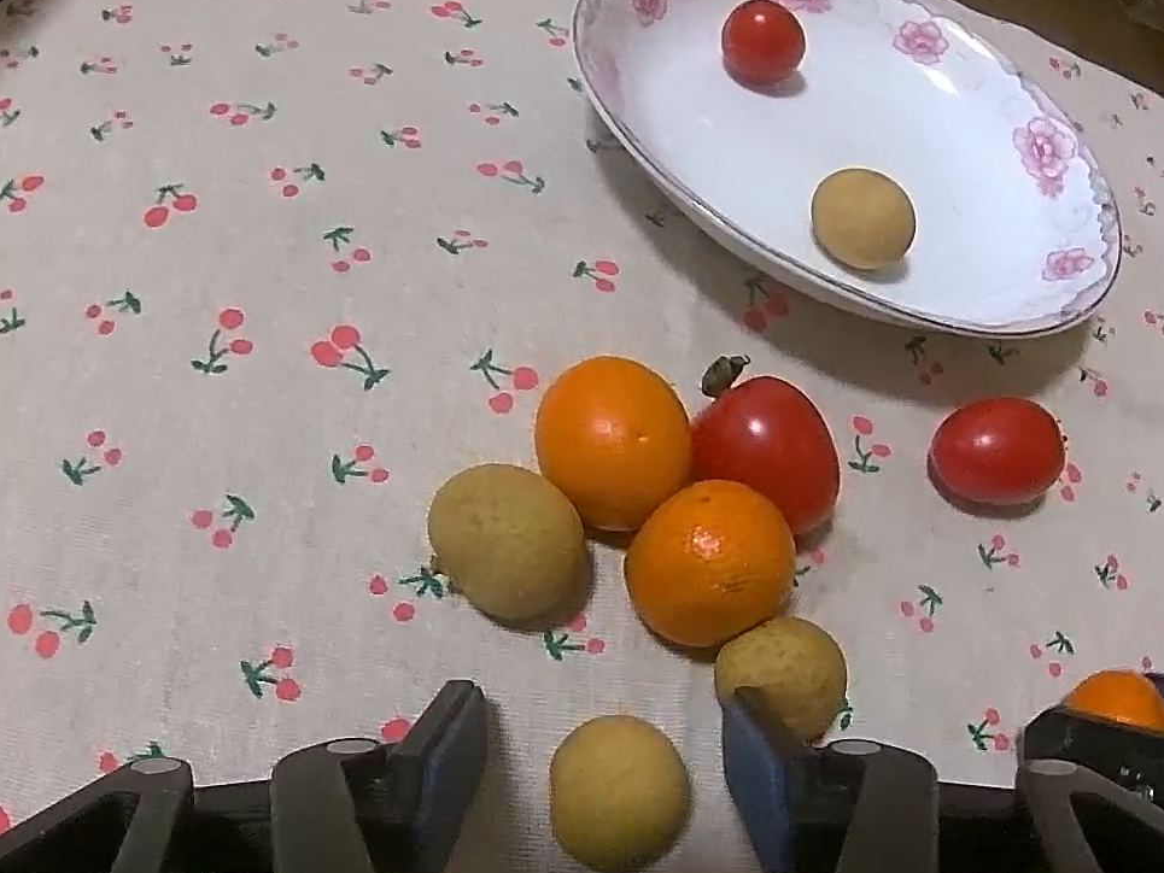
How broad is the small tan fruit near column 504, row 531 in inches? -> 1.3
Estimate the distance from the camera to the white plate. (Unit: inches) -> 10.5
